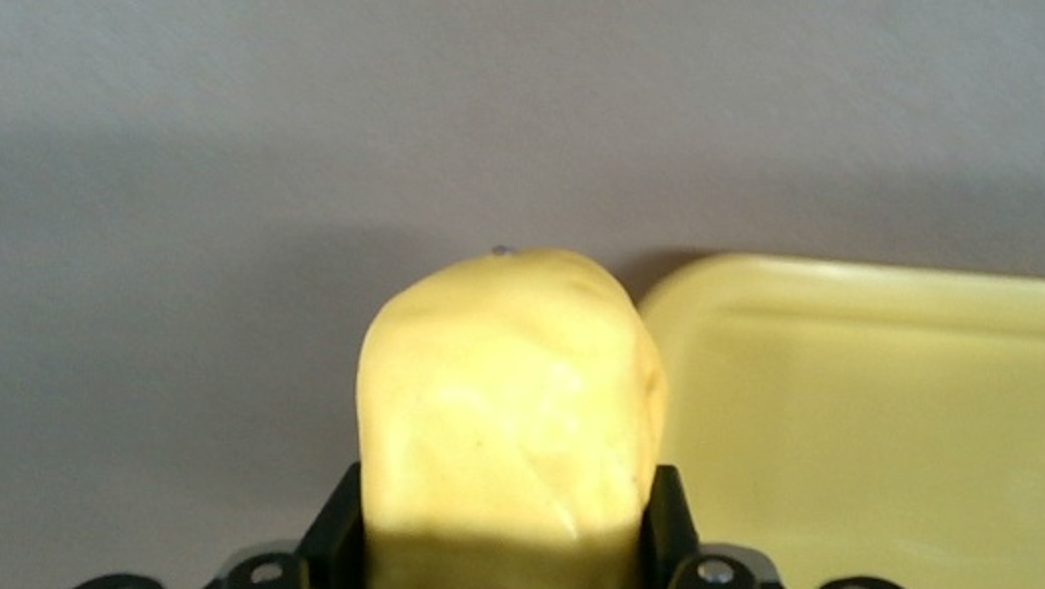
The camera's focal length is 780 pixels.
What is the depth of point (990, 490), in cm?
26.8
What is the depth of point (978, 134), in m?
0.249
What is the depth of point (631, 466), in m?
0.137
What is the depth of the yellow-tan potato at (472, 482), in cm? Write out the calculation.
Real span ≈ 5.2 cm
Edge pixels: (359, 482), (651, 482)
Span in pixels = 651 - 359 = 292 px
Depth = focal length * real span / span in pixels = 780 * 5.2 / 292 = 13.9 cm
